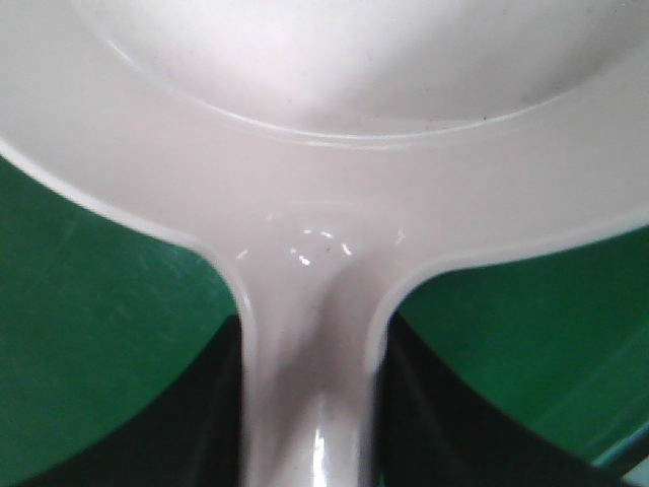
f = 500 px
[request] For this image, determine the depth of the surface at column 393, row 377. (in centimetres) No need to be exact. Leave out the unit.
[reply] 9
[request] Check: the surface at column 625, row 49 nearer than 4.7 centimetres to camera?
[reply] no
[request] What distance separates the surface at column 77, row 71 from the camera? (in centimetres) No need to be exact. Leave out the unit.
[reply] 12
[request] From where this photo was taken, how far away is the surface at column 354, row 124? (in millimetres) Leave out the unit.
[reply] 131
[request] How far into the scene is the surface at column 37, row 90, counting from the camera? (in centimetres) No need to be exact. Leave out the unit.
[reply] 11
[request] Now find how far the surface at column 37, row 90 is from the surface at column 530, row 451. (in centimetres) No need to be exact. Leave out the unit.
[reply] 11
